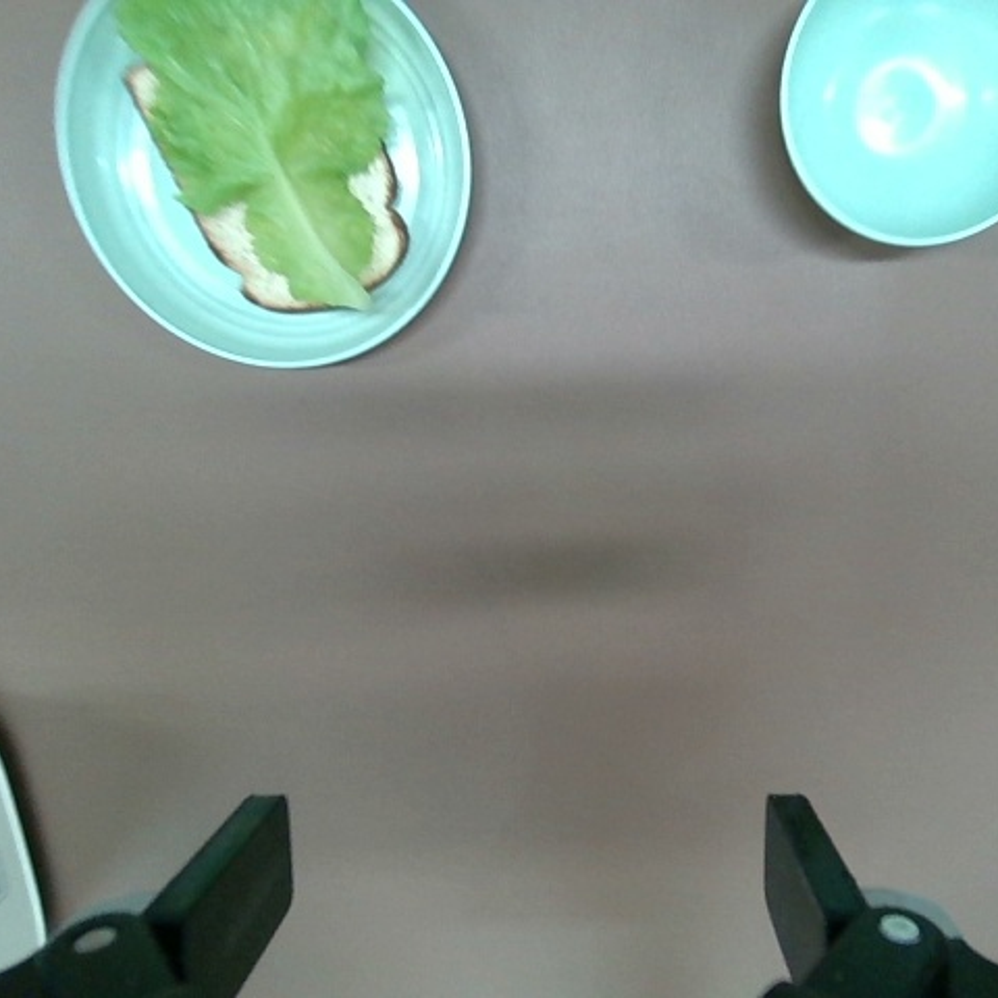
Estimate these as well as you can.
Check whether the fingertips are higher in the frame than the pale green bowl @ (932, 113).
no
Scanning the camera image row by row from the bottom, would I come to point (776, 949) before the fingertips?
yes
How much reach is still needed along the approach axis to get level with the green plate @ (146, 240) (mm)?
266
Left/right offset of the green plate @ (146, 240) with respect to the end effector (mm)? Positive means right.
-215
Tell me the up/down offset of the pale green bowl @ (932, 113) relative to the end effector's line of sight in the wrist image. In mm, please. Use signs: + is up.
238
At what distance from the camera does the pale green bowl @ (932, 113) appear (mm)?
398
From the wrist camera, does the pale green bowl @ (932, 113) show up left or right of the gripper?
right
